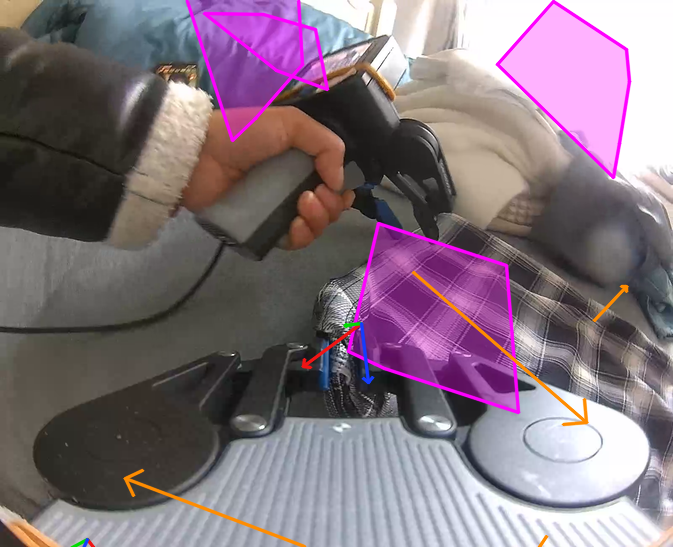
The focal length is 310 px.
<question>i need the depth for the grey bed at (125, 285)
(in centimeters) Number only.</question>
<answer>22.1</answer>
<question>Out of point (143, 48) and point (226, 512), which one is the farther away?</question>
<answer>point (143, 48)</answer>
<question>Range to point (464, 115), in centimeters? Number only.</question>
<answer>39.9</answer>
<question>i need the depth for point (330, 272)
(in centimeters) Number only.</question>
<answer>26.1</answer>
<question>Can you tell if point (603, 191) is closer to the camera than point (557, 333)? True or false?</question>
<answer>False</answer>
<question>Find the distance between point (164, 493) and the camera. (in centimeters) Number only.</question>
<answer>3.1</answer>
